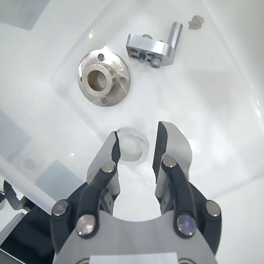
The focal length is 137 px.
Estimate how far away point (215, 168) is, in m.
0.184
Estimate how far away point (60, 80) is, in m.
0.157
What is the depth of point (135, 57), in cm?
13.0
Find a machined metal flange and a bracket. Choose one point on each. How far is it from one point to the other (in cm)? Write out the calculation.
Machined metal flange: at (104, 81), depth ≈ 14.0 cm
Bracket: at (150, 50), depth ≈ 11.0 cm
Difference in the image plane ≈ 4.8 cm
Depth difference = 14.0 − 11.0 = 3.0 cm
Total distance = √(difference in the image plane² + depth difference²) = √(4.8² + 3.0²) = 5.7 cm
